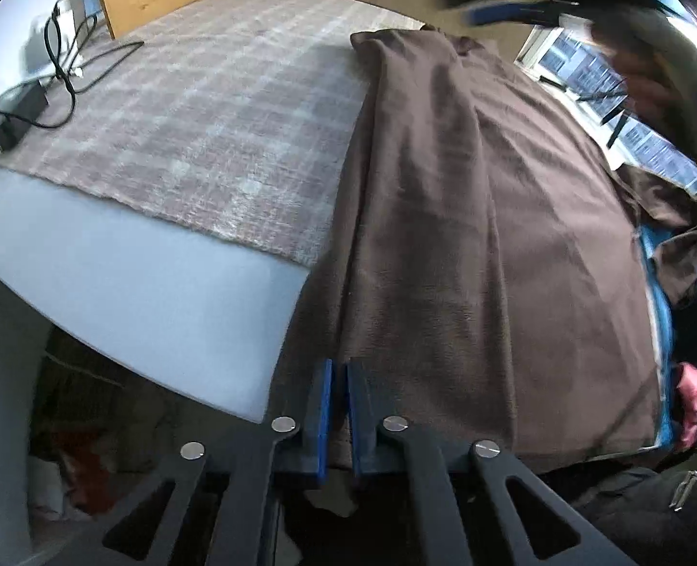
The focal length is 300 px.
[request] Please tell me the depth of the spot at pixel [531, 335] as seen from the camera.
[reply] 15.8 centimeters or so.
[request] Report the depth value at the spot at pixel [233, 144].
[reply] Estimated at 17.1 centimeters.
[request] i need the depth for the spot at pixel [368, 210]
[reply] The camera is 15.3 centimeters from the spot at pixel [368, 210].
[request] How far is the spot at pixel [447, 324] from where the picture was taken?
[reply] Looks like 13.6 centimeters.
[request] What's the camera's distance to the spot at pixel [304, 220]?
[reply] 16.1 centimeters or so.
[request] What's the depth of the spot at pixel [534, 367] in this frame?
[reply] The camera is 15.1 centimeters from the spot at pixel [534, 367].
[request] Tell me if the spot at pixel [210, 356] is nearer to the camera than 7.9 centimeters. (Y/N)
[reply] N.
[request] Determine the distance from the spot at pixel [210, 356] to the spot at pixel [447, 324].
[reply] It comes to 11.2 centimeters.
